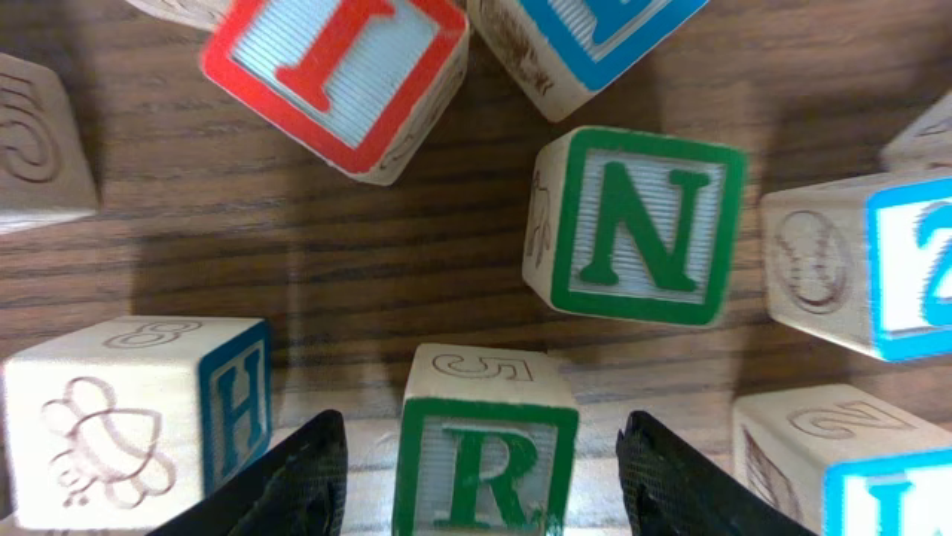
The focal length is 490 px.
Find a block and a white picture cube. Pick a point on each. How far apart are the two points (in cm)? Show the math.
Block: at (491, 411), depth ≈ 7.9 cm
White picture cube: at (841, 459), depth ≈ 8.7 cm
Difference across the image ≈ 6.5 cm
Depth difference = 8.7 - 7.9 = 0.8 cm
Total distance = √(difference across the image² + depth difference²) = √(6.5² + 0.8²) = 6.5 cm
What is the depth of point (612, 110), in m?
0.105
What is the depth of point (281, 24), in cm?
7.0
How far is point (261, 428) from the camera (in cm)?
10.3
